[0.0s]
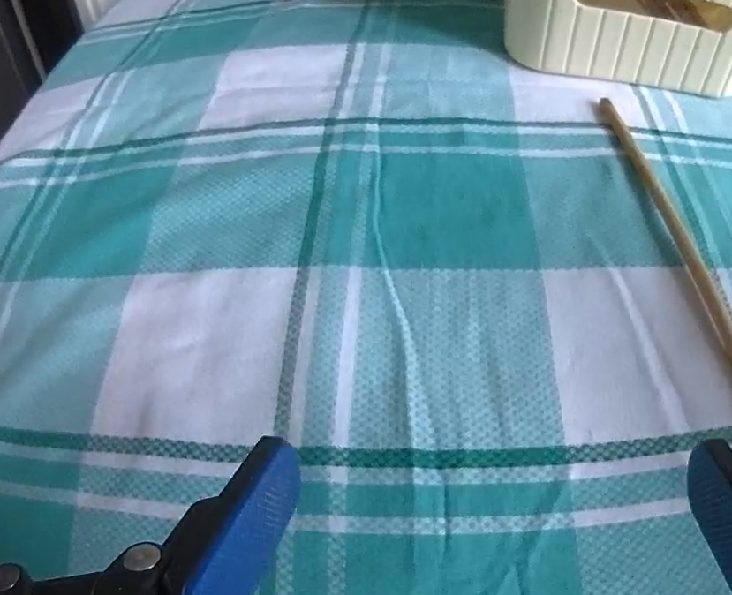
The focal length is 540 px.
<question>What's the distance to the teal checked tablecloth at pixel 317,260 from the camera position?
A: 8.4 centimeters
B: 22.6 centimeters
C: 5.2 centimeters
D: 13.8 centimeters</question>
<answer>B</answer>
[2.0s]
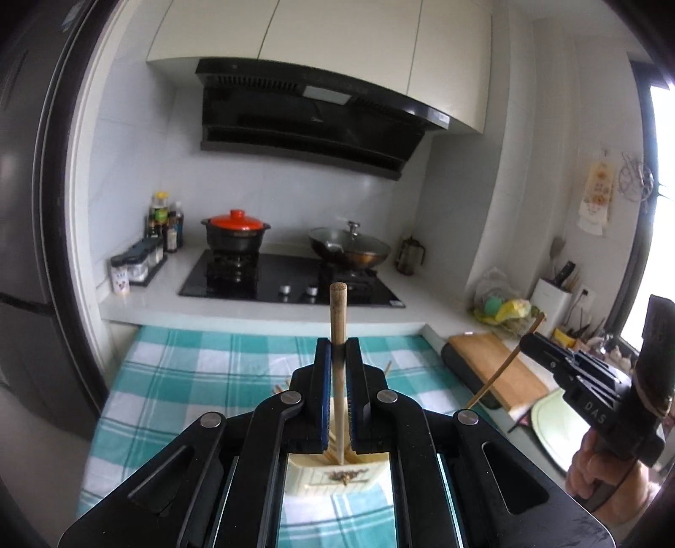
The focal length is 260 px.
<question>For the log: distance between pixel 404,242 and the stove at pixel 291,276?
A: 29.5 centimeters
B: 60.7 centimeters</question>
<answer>B</answer>
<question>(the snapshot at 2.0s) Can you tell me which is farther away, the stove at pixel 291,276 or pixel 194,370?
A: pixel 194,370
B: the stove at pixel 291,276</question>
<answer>B</answer>
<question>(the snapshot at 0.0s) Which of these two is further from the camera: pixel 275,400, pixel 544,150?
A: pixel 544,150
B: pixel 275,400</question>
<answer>A</answer>
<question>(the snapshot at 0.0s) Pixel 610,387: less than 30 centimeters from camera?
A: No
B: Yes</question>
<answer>B</answer>
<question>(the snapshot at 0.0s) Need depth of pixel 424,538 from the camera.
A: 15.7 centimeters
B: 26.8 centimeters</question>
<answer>A</answer>
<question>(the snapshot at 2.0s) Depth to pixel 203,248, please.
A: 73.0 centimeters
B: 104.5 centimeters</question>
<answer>B</answer>
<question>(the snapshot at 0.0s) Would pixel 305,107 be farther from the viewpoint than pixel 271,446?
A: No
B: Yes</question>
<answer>B</answer>
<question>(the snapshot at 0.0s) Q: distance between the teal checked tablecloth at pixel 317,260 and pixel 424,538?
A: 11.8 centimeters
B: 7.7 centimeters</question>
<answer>A</answer>
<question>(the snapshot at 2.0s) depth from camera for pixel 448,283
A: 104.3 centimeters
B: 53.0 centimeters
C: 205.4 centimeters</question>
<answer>A</answer>
